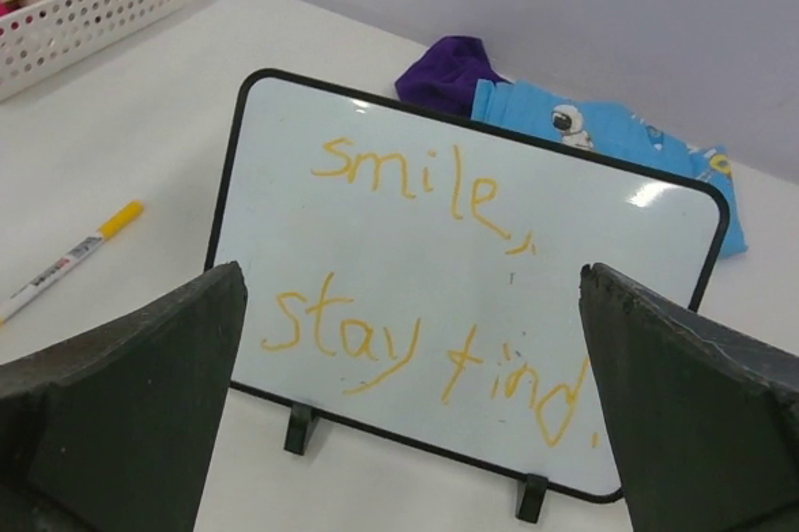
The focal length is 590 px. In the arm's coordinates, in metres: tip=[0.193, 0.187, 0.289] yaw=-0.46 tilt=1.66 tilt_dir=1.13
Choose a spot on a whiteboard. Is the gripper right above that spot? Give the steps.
Whiteboard: at (413, 263)
Where the gripper would land: below the picture
Offset right in the picture ≈ 0.025 m
Offset up in the picture ≈ 0.137 m
Picture right, in the arm's axes = (cos(yaw), sin(yaw)) = (cos(-0.46), sin(-0.46)) = (0.896, -0.444)
Picture up, in the arm's axes = (-sin(yaw), cos(yaw)) = (0.444, 0.896)
Move = offset right × picture right + offset up × picture up = 0.025 × (0.896, -0.444) + 0.137 × (0.444, 0.896) = (0.083, 0.112) m
Goal = tip + move = (0.193, 0.187) + (0.083, 0.112) = (0.276, 0.299) m
Distance to move = √(0.083² + 0.112²) = 0.139 m
Lined up (within 0.02 m)? 0.139 ≥ 0.02, so no
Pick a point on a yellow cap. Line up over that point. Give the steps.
Yellow cap: at (132, 211)
Where the gripper would land: below the picture
Offset right in the picture ≈ -0.201 m
Offset up in the picture ≈ 0.257 m
Picture right, in the arm's axes = (cos(yaw), sin(yaw)) = (cos(-0.46), sin(-0.46)) = (0.896, -0.444)
Picture up, in the arm's axes = (-sin(yaw), cos(yaw)) = (0.444, 0.896)
Move = offset right × picture right + offset up × picture up = -0.201 × (0.896, -0.444) + 0.257 × (0.444, 0.896) = (-0.066, 0.320) m
Goal = tip + move = (0.193, 0.187) + (-0.066, 0.320) = (0.127, 0.507) m
Distance to move = √((-0.066)² + 0.320²) = 0.327 m
Already lined up (within 0.02 m)? 0.327 ≥ 0.02, so no
